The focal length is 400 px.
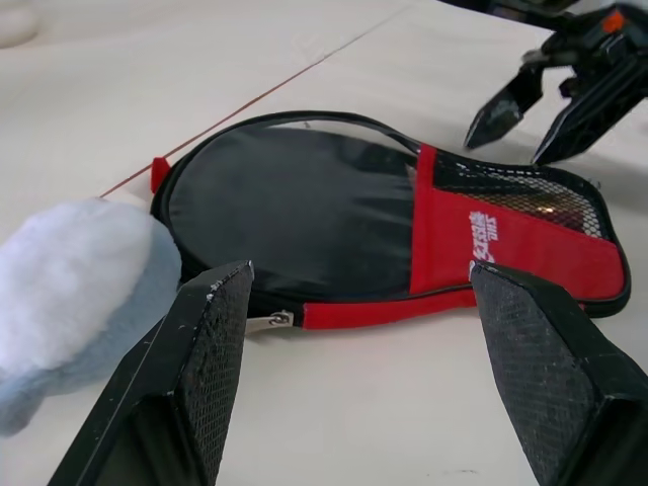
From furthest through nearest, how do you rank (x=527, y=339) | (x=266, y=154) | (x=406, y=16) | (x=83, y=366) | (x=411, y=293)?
(x=406, y=16) > (x=266, y=154) > (x=411, y=293) > (x=83, y=366) > (x=527, y=339)

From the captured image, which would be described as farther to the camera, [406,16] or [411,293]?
[406,16]

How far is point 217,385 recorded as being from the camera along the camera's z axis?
0.074 m

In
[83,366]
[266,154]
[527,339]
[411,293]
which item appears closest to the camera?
[527,339]

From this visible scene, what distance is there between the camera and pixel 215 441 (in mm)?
73

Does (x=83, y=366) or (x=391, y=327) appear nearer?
(x=83, y=366)

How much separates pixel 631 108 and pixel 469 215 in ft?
0.346

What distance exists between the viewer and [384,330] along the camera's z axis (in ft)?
0.661

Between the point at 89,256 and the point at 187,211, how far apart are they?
0.089 m

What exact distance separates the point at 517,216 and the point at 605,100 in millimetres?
77

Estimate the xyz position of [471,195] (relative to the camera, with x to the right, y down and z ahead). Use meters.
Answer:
(0.095, -0.031, 0.254)

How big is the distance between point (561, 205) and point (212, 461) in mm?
258

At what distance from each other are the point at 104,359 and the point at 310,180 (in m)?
0.158

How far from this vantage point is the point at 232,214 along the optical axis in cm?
22.7

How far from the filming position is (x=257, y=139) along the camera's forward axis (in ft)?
0.904

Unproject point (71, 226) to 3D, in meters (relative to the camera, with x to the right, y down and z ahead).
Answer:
(-0.091, -0.007, 0.144)

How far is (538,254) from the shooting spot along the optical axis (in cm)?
22.5

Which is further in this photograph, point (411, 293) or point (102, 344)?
point (411, 293)

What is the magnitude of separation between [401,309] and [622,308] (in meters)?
0.121

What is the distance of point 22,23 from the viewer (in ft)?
1.198

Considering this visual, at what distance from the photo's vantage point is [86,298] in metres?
0.134

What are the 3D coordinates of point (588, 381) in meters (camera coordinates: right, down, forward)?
(0.040, 0.021, 0.059)

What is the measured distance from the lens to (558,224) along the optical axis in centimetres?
24.0
